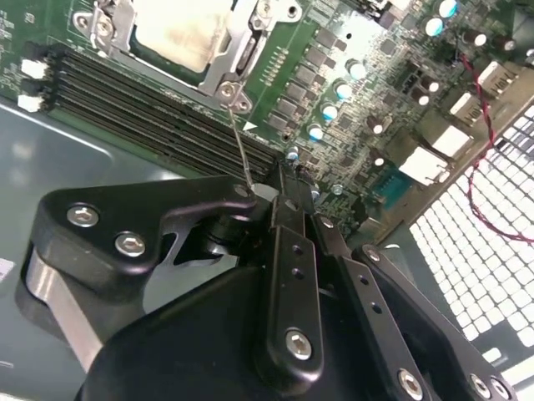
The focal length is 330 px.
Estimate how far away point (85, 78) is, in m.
0.18
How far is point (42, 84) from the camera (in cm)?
17.7
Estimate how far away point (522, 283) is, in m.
0.13
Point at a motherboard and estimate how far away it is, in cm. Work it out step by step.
Position in the image: (355, 89)
Opposite edges: (53, 117), (479, 117)
Apparent size = 479 - 53 = 426 px
Real size ≈ 24.6 cm
Distance from the camera = focal length × real size / apparent size = 330 × 24.6 / 426 = 19.1 cm
